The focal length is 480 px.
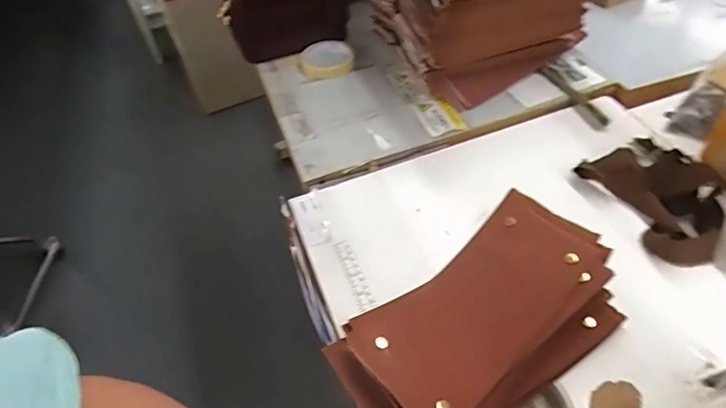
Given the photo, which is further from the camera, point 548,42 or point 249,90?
point 249,90

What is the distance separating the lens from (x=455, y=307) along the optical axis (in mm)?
486

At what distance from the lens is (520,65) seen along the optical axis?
2.361ft

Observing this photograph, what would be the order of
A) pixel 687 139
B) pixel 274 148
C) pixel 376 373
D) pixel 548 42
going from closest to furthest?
pixel 376 373 < pixel 687 139 < pixel 548 42 < pixel 274 148

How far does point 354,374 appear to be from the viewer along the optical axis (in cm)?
44.6

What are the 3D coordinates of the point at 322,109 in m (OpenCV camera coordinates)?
(-0.061, -0.144, 0.733)

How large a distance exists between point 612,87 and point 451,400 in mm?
544

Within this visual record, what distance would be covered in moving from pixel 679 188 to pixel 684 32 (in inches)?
18.28

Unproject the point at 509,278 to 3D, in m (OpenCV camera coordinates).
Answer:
(0.149, 0.077, 0.491)

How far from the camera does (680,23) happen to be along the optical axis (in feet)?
2.759

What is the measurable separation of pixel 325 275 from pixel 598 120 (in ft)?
1.442

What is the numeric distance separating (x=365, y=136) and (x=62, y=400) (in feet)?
1.506

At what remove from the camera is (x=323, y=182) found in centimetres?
64.4

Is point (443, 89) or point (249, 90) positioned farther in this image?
point (249, 90)

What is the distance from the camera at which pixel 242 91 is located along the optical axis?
1.649 m

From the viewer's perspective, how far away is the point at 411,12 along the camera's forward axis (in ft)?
2.142

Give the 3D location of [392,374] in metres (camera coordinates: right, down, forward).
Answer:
(0.027, 0.152, 0.435)

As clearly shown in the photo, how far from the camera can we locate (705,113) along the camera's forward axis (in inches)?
24.83

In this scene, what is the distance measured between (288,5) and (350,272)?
471 mm

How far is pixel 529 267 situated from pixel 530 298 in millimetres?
33

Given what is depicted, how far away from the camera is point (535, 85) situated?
722mm

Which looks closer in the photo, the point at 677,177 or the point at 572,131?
the point at 677,177

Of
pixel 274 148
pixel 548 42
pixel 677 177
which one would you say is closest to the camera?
pixel 677 177
